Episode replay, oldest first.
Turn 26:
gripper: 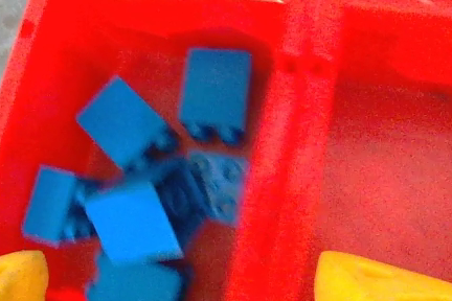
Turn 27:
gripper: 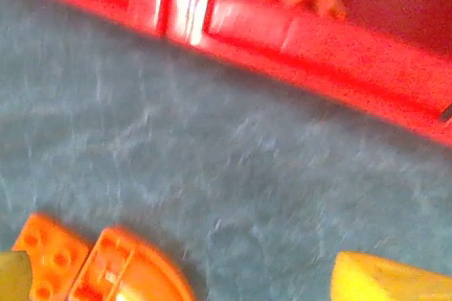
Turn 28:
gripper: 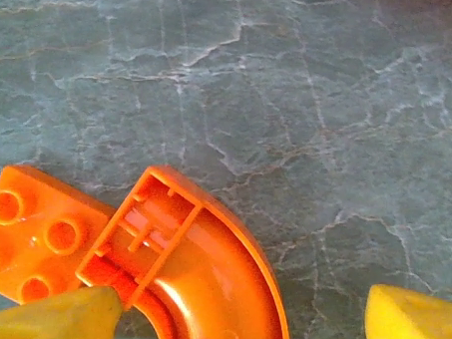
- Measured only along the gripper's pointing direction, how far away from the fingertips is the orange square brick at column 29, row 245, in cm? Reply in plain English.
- Approximately 1.0 centimetres.
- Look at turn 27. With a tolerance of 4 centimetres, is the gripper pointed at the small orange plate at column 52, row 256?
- Nope
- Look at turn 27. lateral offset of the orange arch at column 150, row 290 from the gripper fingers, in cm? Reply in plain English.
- Maybe 1.3 centimetres to the left.
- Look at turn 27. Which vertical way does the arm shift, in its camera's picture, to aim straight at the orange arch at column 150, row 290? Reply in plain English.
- Shift down, then it points at the orange arch at column 150, row 290.
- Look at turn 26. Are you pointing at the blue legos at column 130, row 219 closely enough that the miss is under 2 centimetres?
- Nope
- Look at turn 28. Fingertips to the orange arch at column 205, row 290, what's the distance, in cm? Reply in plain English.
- 0.9 centimetres.
